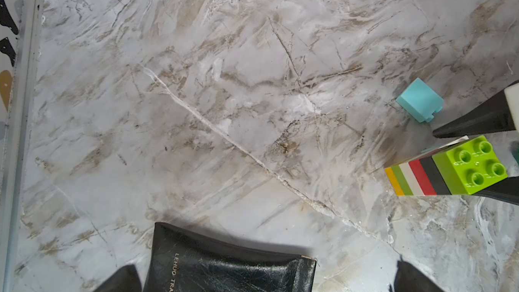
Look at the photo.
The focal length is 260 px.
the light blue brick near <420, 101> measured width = 43 mm
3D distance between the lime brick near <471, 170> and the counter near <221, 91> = 267 mm
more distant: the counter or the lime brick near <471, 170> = the counter
